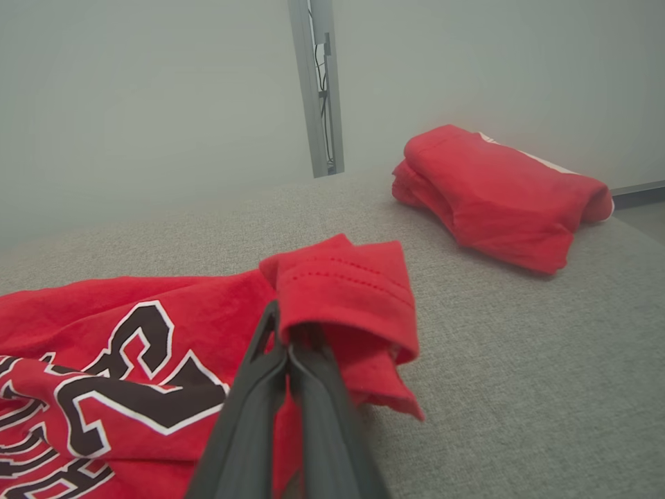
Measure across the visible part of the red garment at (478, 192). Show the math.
True size: about 13.4 cm
Edge pixels: (401, 162), (575, 231)
Apparent size = sqrt((575 - 401)^2 + (231 - 162)^2) = 187 px
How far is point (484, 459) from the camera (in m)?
0.146
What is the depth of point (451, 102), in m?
0.669
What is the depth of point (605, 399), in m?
0.156
